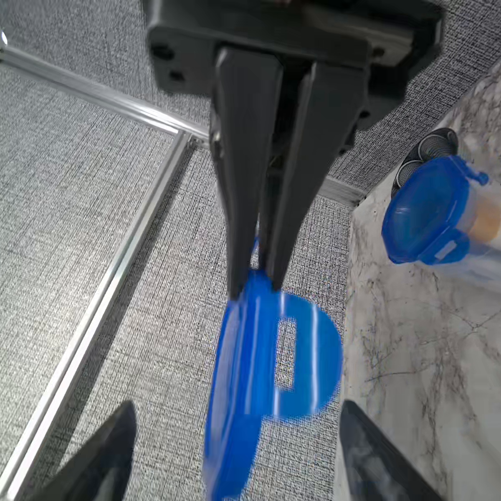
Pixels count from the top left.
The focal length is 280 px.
Operator: Estimate how far from the lens the lid located at (422, 237) is.
A. 14.3 centimetres B. 9.3 centimetres C. 22.1 centimetres
Robot: C. 22.1 centimetres
Operator: Which way is the lid located at (422, 237) from the fingertips, left or right, and how far?
A. left by 15.2 centimetres B. right by 15.2 centimetres
Robot: B. right by 15.2 centimetres
